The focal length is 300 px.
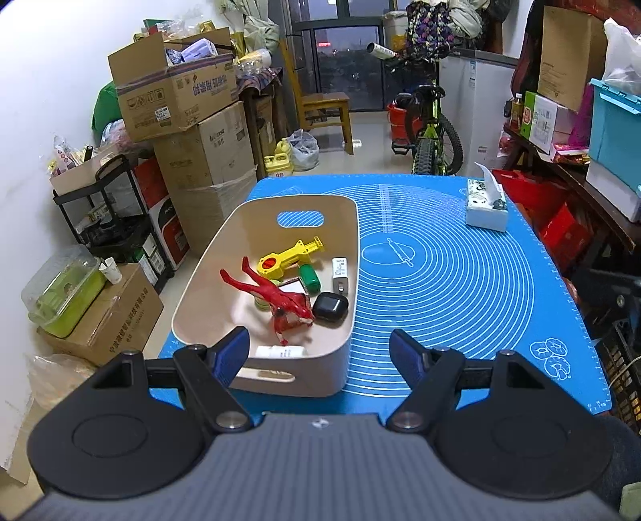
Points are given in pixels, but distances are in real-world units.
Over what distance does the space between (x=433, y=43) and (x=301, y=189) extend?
1.842 m

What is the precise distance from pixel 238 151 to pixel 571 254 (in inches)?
55.08

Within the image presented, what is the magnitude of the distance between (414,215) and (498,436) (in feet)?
2.000

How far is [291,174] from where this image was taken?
1.710 meters

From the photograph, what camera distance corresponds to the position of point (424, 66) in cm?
121.7

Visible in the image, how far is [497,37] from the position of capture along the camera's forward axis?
1.445 m

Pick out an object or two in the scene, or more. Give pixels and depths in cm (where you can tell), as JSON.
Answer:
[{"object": "black case", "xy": [329, 307], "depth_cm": 41.2}, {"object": "beige bin", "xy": [208, 276], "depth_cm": 38.2}, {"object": "red toy", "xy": [280, 299], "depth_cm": 35.8}, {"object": "green cylinder", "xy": [309, 277]}, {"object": "blue mat", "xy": [460, 289], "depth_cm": 44.5}]

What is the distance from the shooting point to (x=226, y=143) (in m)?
1.093

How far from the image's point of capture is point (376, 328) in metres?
0.408

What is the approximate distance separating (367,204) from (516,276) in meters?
0.361

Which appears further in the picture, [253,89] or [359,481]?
[253,89]

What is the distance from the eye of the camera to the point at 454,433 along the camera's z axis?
0.164 ft

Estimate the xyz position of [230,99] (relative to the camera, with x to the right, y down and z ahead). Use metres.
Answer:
(-0.396, -0.697, 1.095)

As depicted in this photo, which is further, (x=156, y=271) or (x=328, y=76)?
(x=328, y=76)

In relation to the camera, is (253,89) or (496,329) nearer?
(496,329)

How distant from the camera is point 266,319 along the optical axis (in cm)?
43.5

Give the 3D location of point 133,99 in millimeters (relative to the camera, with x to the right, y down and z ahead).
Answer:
(-649, -553, 752)

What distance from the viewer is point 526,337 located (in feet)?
1.163
